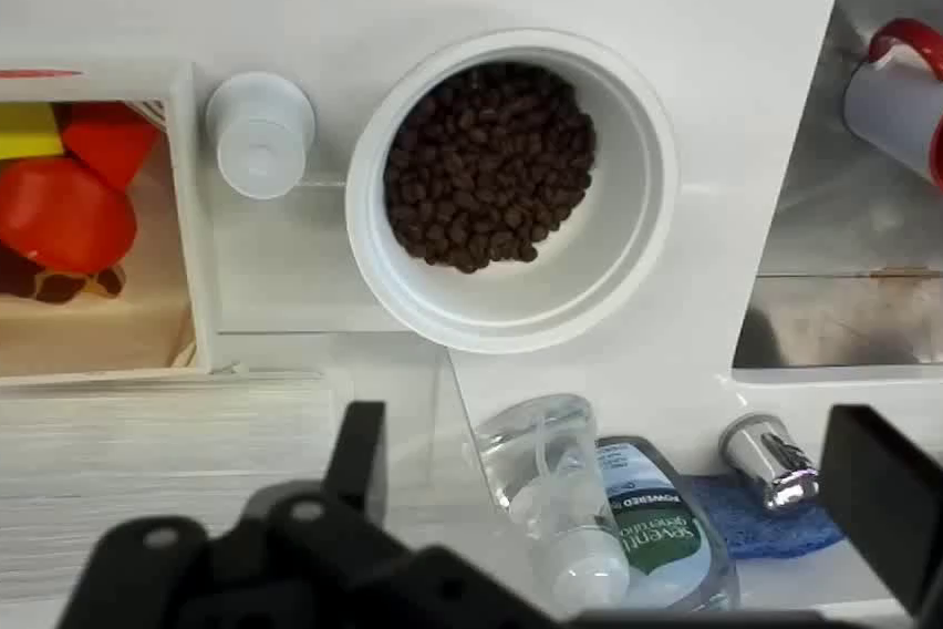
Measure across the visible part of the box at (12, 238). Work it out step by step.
Real size ≈ 14.3 cm
Edges: (3, 68), (21, 384)
Size in the image = √((21 − 3)² + (384 − 68)²) = 317 px
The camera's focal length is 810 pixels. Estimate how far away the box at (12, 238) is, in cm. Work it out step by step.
Distance = focal length × real size ÷ size in the image = 810 × 14.3 ÷ 317 = 36.5 cm
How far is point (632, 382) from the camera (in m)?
0.50
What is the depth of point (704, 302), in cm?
47.9
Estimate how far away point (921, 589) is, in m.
0.13
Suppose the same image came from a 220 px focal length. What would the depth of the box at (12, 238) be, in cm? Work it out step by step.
Distance = focal length × real size ÷ size in the image = 220 × 14.3 ÷ 317 = 9.9 cm
